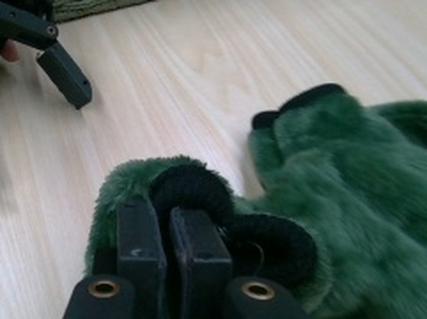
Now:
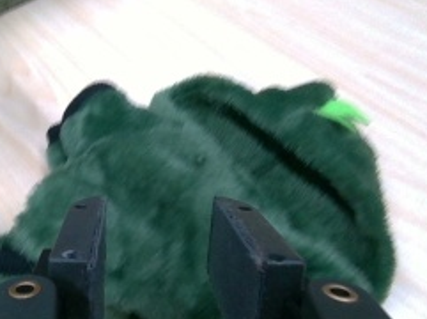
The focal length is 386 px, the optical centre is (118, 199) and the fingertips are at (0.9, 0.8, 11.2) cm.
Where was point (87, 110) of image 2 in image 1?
[319, 107]
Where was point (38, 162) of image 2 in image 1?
[227, 143]
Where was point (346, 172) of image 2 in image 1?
out of view
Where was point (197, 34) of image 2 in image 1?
[403, 58]
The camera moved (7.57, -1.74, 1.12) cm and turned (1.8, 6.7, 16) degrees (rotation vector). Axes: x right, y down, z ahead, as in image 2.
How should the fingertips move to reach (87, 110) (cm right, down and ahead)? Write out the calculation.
In image 1: (319, 107)
Lens distortion: small
Corrected for the turn = (319, 107) rotated by (-1.8, -6.7, -16) degrees = (235, 81)
Parallax in x = 235 - 87 = 148 px
Pixels from centre = 235 - 118 = 117 px
Depth = (focal length · move right - pixels from centre · move ahead) / parallax = (386 · 7.57 - 117 · 1.12) / 148 = (2922.02 - 131.04) / 148 = 2790.98 / 148 = 18.9 cm
Right of the camera = (x - centre x) · depth / focal length = (87 - 118) · 18.9 / 386 = -1.5 cm
Down from the camera = (y - centre y) · depth / focal length = (110 - 199) · 18.9 / 386 = -4.4 cm
From the fingertips = (right, down, depth) - fingertips = (-1.5, -4.4, 18.9) - (0.9, 0.8, 11.2) = (-2.4, -5.2, 7.7) cm
Would closing now pinch that exact spot? no
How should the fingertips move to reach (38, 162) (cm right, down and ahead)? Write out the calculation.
In image 1: (227, 143)
Lens distortion: small
Corrected for the turn = (227, 143) rotated by (-1.8, -6.7, -16) degrees = (163, 135)
Parallax in x = 163 - 38 = 125 px
Pixels from centre = 163 - 118 = 45 px
Depth = (focal length · move right - pixels from centre · move ahead) / parallax = (386 · 7.57 - 45 · 1.12) / 125 = (2922.02 - 50.4) / 125 = 2871.62 / 125 = 23.0 cm
Right of the camera = (x - centre x) · depth / focal length = (38 - 118) · 23.0 / 386 = -4.8 cm
Down from the camera = (y - centre y) · depth / focal length = (162 - 199) · 23.0 / 386 = -2.2 cm
From the fingertips = (right, down, depth) - fingertips = (-4.8, -2.2, 23.0) - (0.9, 0.8, 11.2) = (-5.7, -3.0, 11.8) cm
Would closing now pinch that exact spot? no
